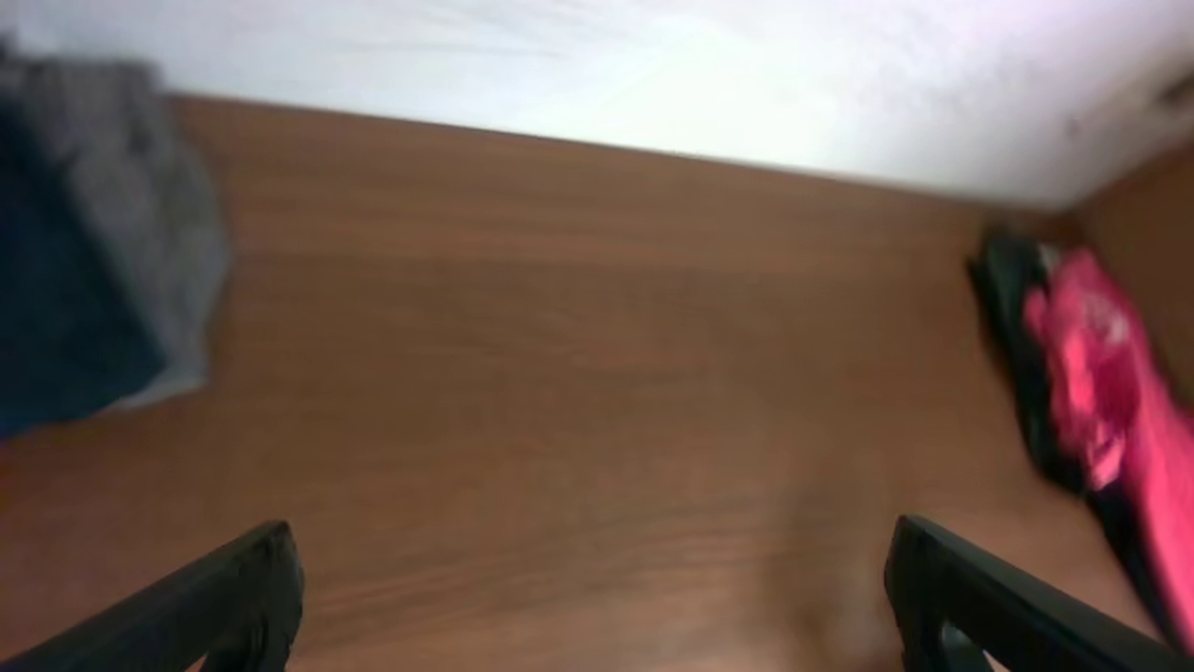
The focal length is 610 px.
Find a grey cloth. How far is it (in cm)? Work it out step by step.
Position in the image: (122, 155)
Edge pixels: (87, 226), (209, 180)
Span in the image = sqrt((209 - 87)**2 + (226 - 180)**2) = 130 px
Physical span ~ 8.6 cm
Depth = focal length * physical span / span in the image = 610 * 8.6 / 130 = 40.4 cm
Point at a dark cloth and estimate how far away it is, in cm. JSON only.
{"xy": [81, 357], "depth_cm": 32.7}
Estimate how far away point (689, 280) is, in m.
0.588
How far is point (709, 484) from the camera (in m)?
0.494
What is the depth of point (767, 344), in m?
0.587
